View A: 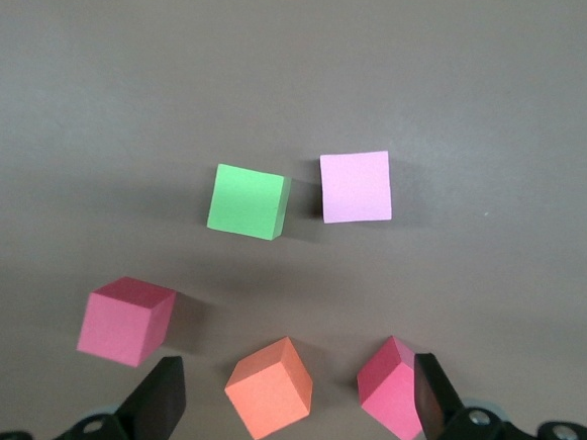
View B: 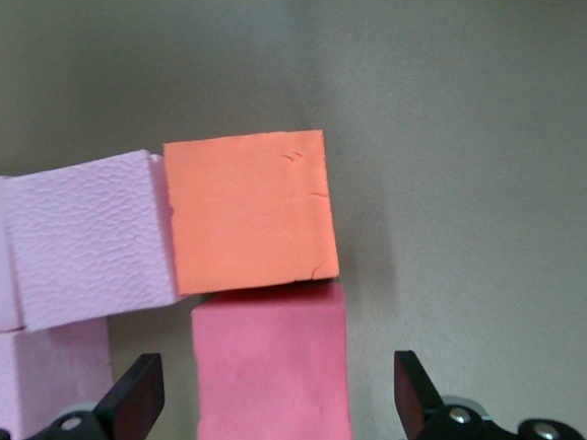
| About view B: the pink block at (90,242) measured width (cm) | 6.1 |
